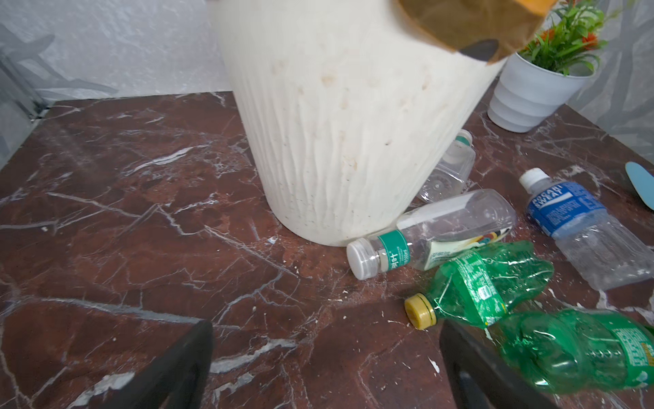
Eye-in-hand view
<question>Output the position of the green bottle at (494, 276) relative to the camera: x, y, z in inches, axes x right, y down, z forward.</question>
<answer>[7.1, 2.9, 9.6]</answer>
